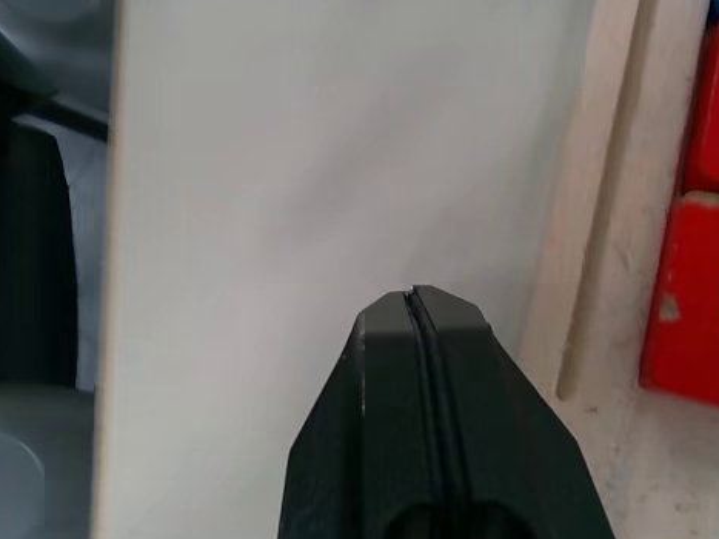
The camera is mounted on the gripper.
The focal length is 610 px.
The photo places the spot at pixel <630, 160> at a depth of 9.8 centimeters.
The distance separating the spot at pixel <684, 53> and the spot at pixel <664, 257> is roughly 3.8 centimeters.
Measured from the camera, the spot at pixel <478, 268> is 10.6 centimeters away.
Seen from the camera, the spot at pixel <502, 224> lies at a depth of 10.7 centimeters.
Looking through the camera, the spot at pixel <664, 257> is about 8.7 centimeters away.
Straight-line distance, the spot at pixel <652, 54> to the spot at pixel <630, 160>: 2.0 centimeters.
